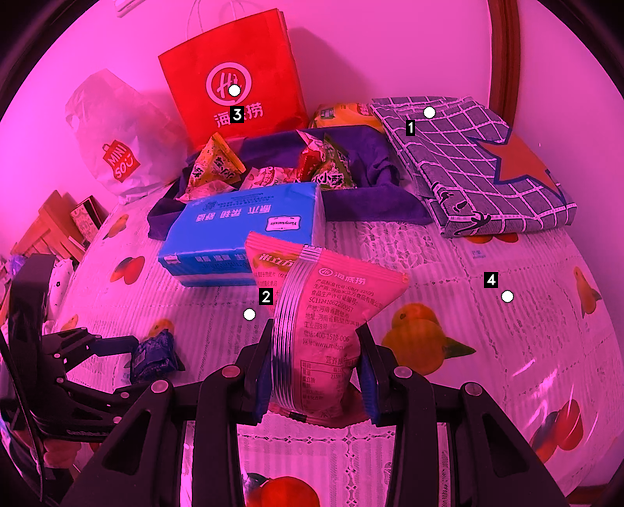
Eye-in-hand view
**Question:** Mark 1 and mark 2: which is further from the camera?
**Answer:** mark 1

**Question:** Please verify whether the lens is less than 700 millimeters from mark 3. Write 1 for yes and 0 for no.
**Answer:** 1

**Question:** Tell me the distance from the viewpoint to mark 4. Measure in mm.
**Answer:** about 172 millimeters

